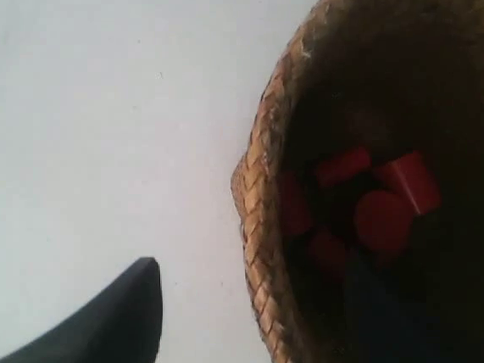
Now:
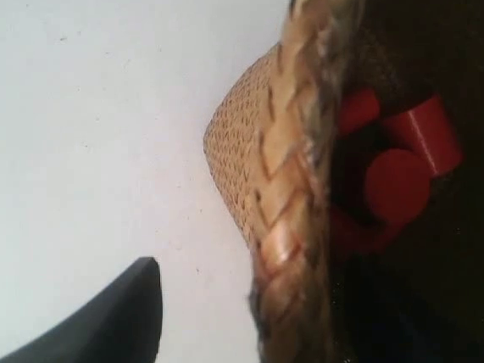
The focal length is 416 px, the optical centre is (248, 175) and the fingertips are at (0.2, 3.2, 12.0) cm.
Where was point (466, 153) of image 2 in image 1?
[443, 198]
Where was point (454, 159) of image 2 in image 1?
[434, 202]
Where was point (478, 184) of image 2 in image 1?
[455, 222]
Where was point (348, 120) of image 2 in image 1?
[346, 170]
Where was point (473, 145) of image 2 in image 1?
[450, 190]
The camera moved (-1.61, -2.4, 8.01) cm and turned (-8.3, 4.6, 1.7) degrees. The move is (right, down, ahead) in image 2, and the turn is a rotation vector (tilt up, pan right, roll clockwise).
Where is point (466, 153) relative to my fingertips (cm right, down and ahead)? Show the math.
Same point in image 1: (443, 198)
Lens distortion: small
Without the rotation = (443, 198) rotated by (8.3, -4.6, -1.7) degrees = (404, 133)
Parallax in x = 404 - 466 = -62 px
Pixels from centre = 404 - 248 = 156 px
Depth = (focal length · move right - pixels from centre · move ahead) / parallax = (416 · (-1.61) - 156 · 8.01) / (-62) = (-669.76 - 1249.56) / (-62) = -1919.32 / (-62) = 31.0 cm
Right of the camera ≈ 16.1 cm
Down from the camera ≈ -1.6 cm
Offset = (right, down, depth) - fingertips = (16.1, -1.6, 31.0) - (0.2, 3.2, 12.0) = (15.9, -4.8, 19.0) cm
Would closing now pinch that exact spot? no
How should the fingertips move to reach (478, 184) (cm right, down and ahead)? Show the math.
Same point in image 1: (455, 222)
Lens distortion: small
Without the rotation = (455, 222) rotated by (8.3, -4.6, -1.7) degrees = (414, 155)
Parallax in x = 414 - 478 = -64 px
Pixels from centre = 414 - 248 = 166 px
Depth = (focal length · move right - pixels from centre · move ahead) / parallax = (416 · (-1.61) - 166 · 8.01) / (-64) = (-669.76 - 1329.66) / (-64) = -1999.42 / (-64) = 31.2 cm
Right of the camera ≈ 17.0 cm
Down from the camera ≈ 0.7 cm
Offset = (right, down, depth) - fingertips = (17.0, 0.7, 31.2) - (0.2, 3.2, 12.0) = (16.8, -2.5, 19.2) cm
Would closing now pinch that exact spot? no
